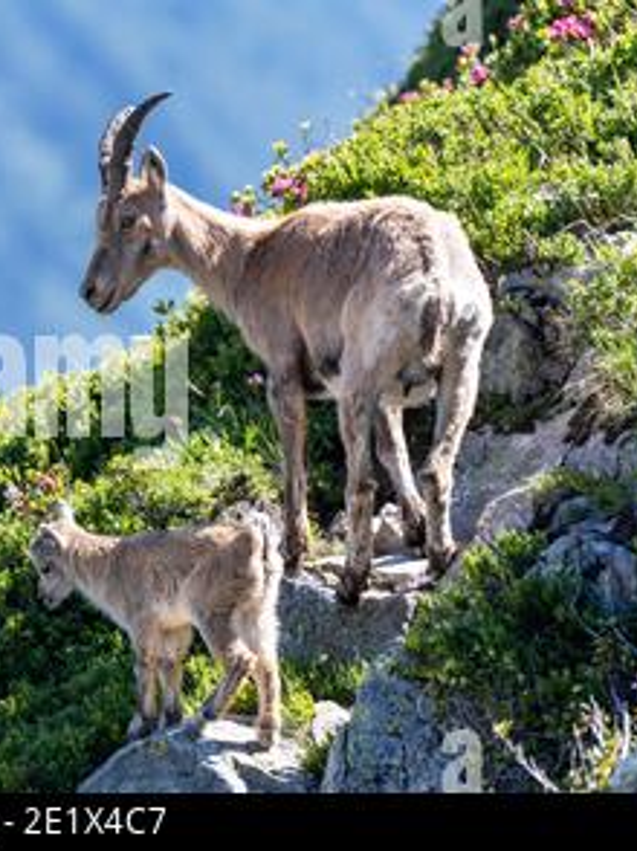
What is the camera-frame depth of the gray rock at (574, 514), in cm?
1514.8
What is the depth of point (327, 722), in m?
15.023
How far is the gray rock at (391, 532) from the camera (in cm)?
1640.6
